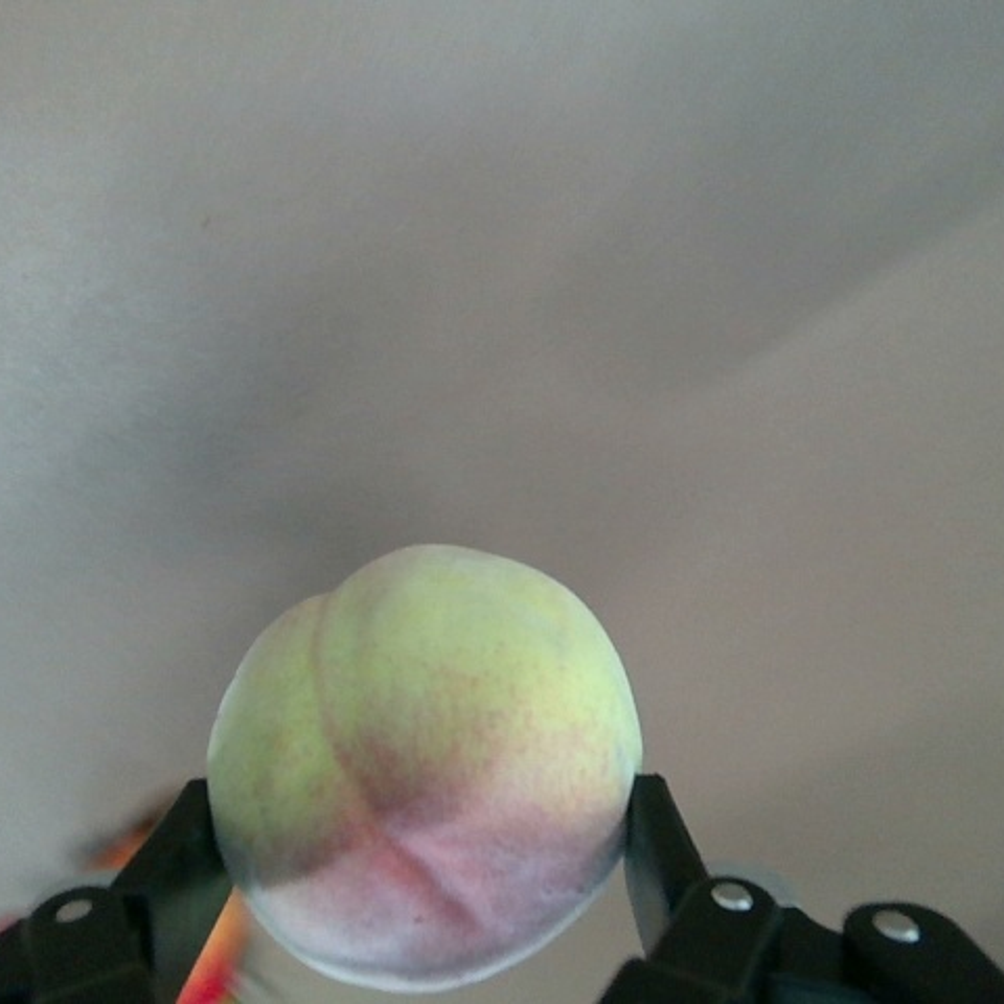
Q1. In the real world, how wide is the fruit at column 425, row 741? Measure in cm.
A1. About 7 cm

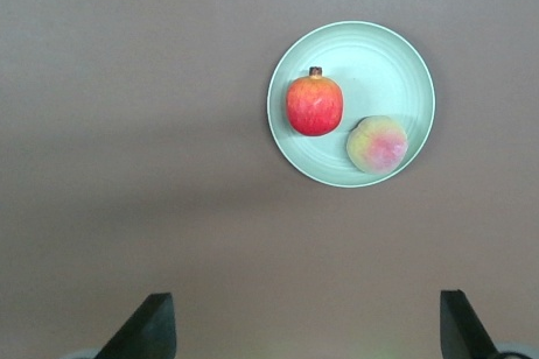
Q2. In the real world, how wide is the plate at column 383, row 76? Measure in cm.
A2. About 23 cm

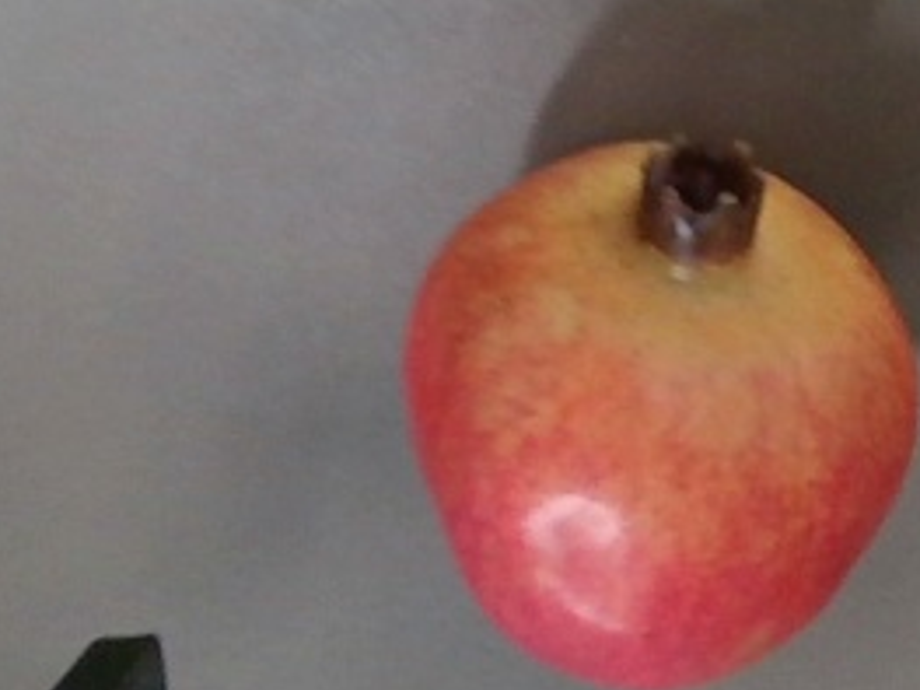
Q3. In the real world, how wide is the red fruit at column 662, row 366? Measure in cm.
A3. About 7 cm

